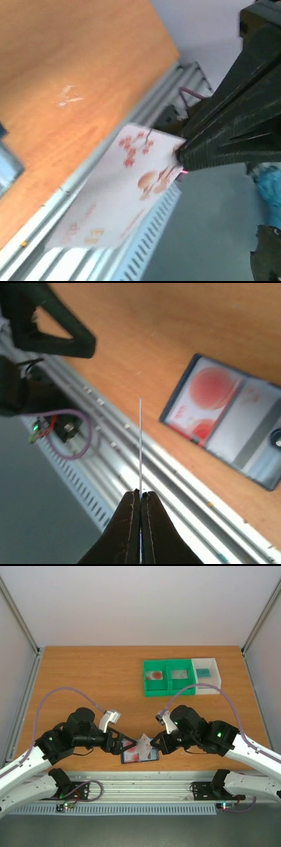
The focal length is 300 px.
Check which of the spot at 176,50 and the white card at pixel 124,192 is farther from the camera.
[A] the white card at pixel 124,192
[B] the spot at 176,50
B
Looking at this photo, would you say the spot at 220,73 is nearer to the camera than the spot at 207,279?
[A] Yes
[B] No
B
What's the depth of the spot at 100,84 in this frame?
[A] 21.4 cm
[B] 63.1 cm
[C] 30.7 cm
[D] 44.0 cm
D
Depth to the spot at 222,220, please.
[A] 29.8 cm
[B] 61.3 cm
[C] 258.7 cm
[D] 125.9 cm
B
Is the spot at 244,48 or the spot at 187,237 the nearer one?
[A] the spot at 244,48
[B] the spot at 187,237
A
